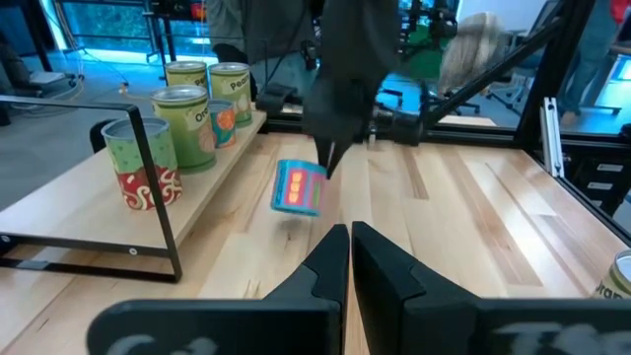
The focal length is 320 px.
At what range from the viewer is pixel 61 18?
3.38 meters

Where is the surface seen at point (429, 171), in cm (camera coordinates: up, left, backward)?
(1.6, -19.2, -55.3)

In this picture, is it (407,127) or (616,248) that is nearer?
(407,127)

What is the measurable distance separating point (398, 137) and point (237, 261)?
0.730ft

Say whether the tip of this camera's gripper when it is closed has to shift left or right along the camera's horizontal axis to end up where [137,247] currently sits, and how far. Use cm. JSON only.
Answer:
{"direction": "left", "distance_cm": 18.2}

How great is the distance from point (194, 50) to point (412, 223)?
12.145ft

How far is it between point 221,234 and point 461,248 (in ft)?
0.96

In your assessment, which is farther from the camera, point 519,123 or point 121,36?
point 121,36

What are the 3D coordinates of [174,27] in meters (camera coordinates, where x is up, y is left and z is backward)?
(1.644, 1.549, -3.394)

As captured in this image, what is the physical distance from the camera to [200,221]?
40.7 centimetres

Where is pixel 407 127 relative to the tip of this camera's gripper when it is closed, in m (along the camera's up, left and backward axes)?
(0.075, -0.084, -0.229)

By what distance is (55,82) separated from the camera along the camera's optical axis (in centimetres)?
313.6

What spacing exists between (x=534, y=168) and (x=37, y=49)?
445.3cm

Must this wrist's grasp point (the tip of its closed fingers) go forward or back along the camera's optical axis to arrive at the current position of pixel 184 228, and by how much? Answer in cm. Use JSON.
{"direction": "forward", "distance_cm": 22.0}

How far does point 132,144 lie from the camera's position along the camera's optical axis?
12.06 inches

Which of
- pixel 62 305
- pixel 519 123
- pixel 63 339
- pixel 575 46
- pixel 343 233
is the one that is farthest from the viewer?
pixel 519 123

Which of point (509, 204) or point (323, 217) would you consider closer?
point (323, 217)

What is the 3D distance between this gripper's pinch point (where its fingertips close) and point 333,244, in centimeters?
2.4

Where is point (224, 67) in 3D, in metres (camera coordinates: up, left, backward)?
(0.184, 0.154, -0.519)

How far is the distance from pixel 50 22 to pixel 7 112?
1399 millimetres

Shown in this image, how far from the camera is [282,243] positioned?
0.38 meters

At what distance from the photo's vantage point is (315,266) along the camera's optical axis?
2.85 inches

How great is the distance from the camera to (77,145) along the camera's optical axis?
2307 millimetres

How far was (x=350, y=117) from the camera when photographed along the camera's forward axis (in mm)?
292

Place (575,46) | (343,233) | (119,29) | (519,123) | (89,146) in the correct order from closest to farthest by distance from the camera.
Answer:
(343,233) < (575,46) < (519,123) < (89,146) < (119,29)

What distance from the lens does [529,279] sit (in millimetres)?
347

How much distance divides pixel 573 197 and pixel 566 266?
19.0cm
